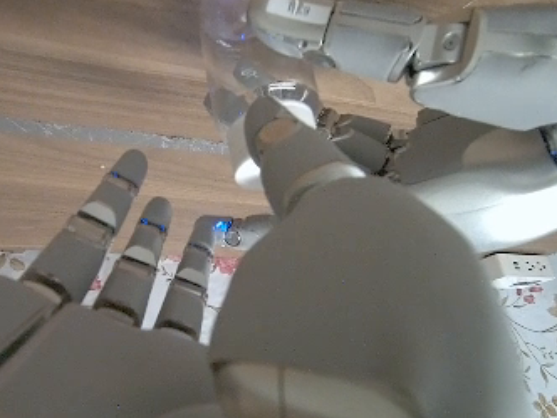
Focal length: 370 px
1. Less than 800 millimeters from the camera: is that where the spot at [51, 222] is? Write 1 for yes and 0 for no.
1
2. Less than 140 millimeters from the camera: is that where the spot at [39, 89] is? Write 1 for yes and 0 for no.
0
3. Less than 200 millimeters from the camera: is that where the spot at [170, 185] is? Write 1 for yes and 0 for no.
0
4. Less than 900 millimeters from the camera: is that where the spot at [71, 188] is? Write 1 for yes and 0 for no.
1
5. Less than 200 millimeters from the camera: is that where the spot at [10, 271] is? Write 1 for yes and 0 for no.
0
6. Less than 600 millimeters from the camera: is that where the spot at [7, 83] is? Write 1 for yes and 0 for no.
1
